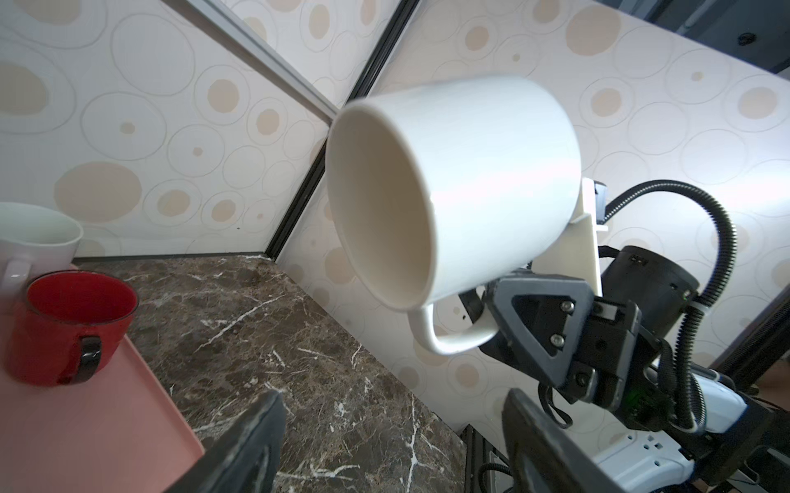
Suppose the red mug at pixel (75,309) is dragged straight away from the white mug at pixel (454,163). Which way does it move in the camera's view, left or right?
Answer:
left
Which way should the handle at pixel (89,341) slide to reach the farther side edge of the photo, right or left?
Answer:
right
If a printer prints this photo starting from its top edge, which of the handle at pixel (89,341) or the white mug at pixel (454,163) gets printed first?
Answer:
the white mug
The red mug at pixel (75,309) gets reached by a sideways scan starting at the image centre if the scan goes which way, right or left?
Answer:
left
Coming at the white mug at pixel (454,163) from the side opposite the handle at pixel (89,341): is that the left or right in the camera image?
Answer:
right
